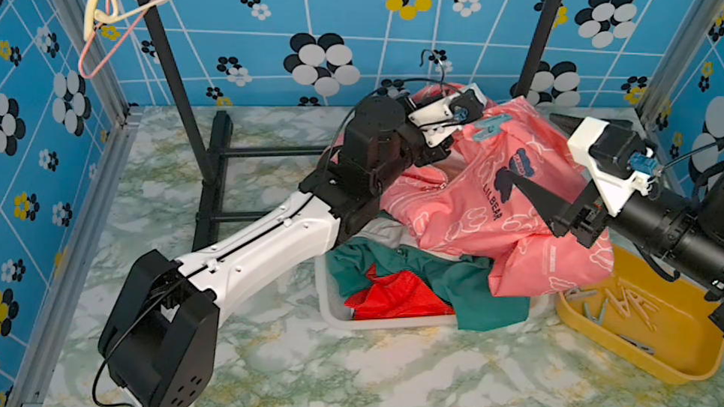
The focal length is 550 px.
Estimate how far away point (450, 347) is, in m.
0.894
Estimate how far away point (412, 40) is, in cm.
114.4
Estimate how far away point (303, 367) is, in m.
0.875
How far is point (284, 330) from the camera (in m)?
0.914
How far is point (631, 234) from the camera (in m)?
0.489
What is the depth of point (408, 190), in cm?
81.5
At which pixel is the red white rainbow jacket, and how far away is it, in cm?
(398, 295), 84.3 cm
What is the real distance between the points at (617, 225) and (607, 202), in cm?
3.9
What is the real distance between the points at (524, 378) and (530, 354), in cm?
4.1
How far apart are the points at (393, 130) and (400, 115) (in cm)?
2.1
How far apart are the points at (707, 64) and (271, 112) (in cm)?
88.2
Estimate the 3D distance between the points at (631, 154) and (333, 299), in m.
0.585
